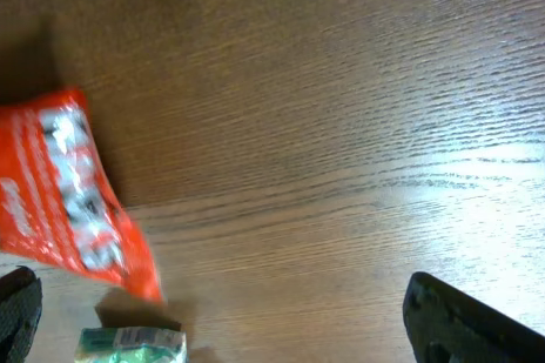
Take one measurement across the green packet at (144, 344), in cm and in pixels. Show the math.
Real span ≈ 7.4 cm
Edge pixels: (78, 344), (186, 344)
Apparent span = 186 − 78 = 108 px
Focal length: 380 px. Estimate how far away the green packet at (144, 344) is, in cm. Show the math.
Distance from the camera = focal length × real span / apparent span = 380 × 7.4 / 108 = 26.0 cm
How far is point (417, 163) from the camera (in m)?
0.18
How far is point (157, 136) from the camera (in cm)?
19.7
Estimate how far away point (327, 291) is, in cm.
23.2
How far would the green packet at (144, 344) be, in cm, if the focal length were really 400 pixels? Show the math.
Distance from the camera = focal length × real span / apparent span = 400 × 7.4 / 108 = 27.4 cm
